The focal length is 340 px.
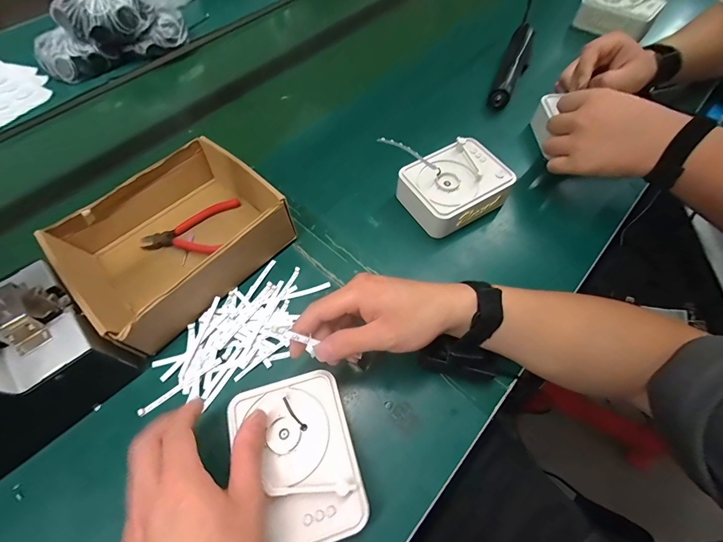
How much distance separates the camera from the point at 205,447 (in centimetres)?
32.7

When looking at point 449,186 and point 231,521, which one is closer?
point 231,521

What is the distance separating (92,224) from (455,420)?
45.8 cm

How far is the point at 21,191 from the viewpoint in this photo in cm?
59.6

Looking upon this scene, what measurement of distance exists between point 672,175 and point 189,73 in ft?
2.835

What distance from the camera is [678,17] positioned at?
2.353 feet

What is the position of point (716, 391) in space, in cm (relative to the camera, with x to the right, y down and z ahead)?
(27.6, 9.4, 26.1)

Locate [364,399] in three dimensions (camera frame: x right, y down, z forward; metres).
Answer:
(0.003, 0.130, 0.339)

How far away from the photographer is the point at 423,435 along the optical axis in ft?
1.058

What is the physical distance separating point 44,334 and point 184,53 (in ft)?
2.138

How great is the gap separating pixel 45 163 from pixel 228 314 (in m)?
0.566

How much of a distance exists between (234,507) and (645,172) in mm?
495

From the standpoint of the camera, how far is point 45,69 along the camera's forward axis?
647 mm

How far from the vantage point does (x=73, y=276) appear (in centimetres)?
38.9

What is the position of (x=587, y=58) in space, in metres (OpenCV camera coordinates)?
(0.299, -0.281, 0.444)

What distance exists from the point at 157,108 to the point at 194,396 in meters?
0.697

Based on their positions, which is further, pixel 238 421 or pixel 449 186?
pixel 449 186

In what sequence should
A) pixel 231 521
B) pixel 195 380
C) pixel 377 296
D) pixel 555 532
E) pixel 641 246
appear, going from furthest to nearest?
pixel 641 246 → pixel 555 532 → pixel 195 380 → pixel 377 296 → pixel 231 521

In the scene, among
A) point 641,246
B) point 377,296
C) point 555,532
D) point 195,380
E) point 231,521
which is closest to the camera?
point 231,521

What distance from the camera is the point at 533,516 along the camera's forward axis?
1.297ft

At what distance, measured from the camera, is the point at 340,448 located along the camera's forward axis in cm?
27.7

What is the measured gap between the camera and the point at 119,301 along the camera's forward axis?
1.267 feet

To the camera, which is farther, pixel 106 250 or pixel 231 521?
pixel 106 250
